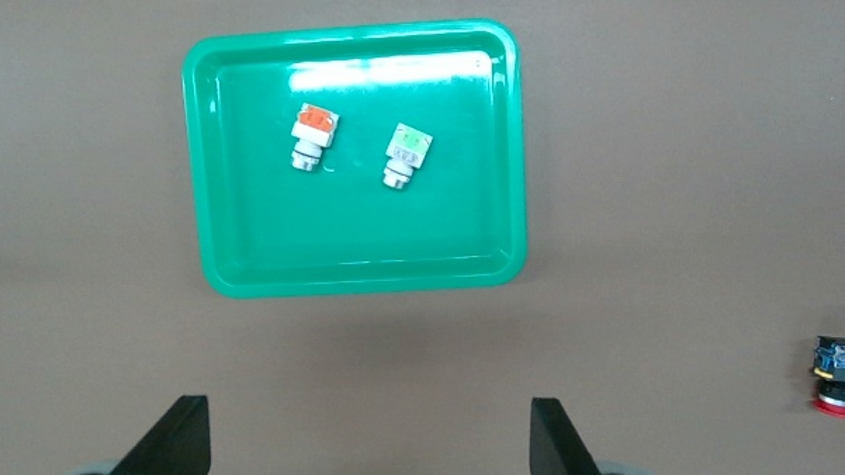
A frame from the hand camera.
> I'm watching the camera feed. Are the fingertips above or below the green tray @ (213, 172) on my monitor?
Below
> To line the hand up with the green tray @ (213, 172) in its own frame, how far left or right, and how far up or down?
Left: 188 millimetres and up: 61 millimetres
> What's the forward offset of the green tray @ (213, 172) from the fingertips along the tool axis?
Approximately 397 millimetres
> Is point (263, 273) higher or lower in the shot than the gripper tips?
Higher
